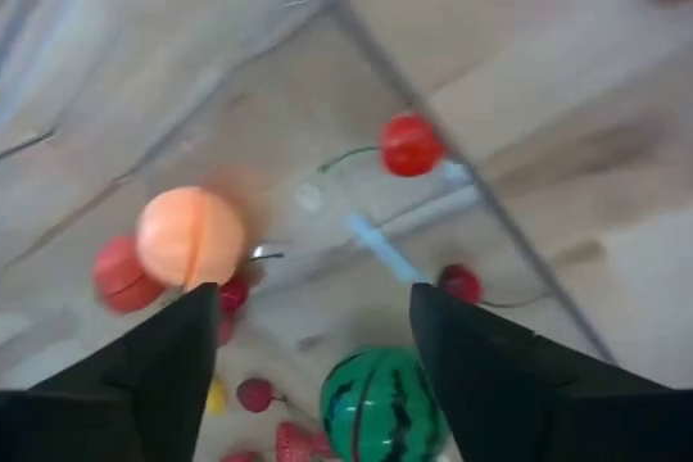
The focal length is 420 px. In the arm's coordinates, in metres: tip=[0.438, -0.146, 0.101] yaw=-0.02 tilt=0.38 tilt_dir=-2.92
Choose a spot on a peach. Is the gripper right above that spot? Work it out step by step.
Peach: at (189, 238)
Where the gripper would land: (390, 181)
Gap right in the picture ~ -0.081 m
Gap up in the picture ~ -0.023 m
Picture right, in the arm's axes = (cos(yaw), sin(yaw)) = (cos(-0.02), sin(-0.02)) = (1.000, -0.020)
Picture up, in the arm's axes = (-sin(yaw), cos(yaw)) = (0.020, 1.000)
Move = gap right * picture right + gap up * picture up = -0.081 * (1.000, -0.020) + (-0.023) * (0.020, 1.000) = (-0.081, -0.021) m
Target = tip + move = (0.438, -0.146) + (-0.081, -0.021) = (0.357, -0.167) m
Length of the move = sqrt((-0.081)**2 + (-0.021)**2) = 0.084 m
Lined up (within 0.02 m)? 0.084 >= 0.02, so no
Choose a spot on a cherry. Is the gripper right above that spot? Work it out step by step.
Cherry: at (410, 145)
Where the gripper would land: (390, 181)
Gap right in the picture ~ 0.008 m
Gap up in the picture ~ 0.022 m
Picture right, in the arm's axes = (cos(yaw), sin(yaw)) = (cos(-0.02), sin(-0.02)) = (1.000, -0.020)
Picture up, in the arm's axes = (-sin(yaw), cos(yaw)) = (0.020, 1.000)
Move = gap right * picture right + gap up * picture up = 0.008 * (1.000, -0.020) + 0.022 * (0.020, 1.000) = (0.008, 0.022) m
Target = tip + move = (0.438, -0.146) + (0.008, 0.022) = (0.446, -0.124) m
Length of the move = sqrt(0.008**2 + 0.022**2) = 0.023 m
Lined up (within 0.02 m)? 0.023 >= 0.02, so no
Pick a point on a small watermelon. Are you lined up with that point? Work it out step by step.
Small watermelon: at (383, 410)
Where the gripper would land: (390, 181)
Gap right in the picture ~ 0.015 m
Gap up in the picture ~ -0.085 m
Picture right, in the arm's axes = (cos(yaw), sin(yaw)) = (cos(-0.02), sin(-0.02)) = (1.000, -0.020)
Picture up, in the arm's axes = (-sin(yaw), cos(yaw)) = (0.020, 1.000)
Move = gap right * picture right + gap up * picture up = 0.015 * (1.000, -0.020) + (-0.085) * (0.020, 1.000) = (0.013, -0.085) m
Target = tip + move = (0.438, -0.146) + (0.013, -0.085) = (0.451, -0.231) m
Length of the move = sqrt(0.013**2 + (-0.085)**2) = 0.086 m
Lined up (within 0.02 m)? 0.086 >= 0.02, so no
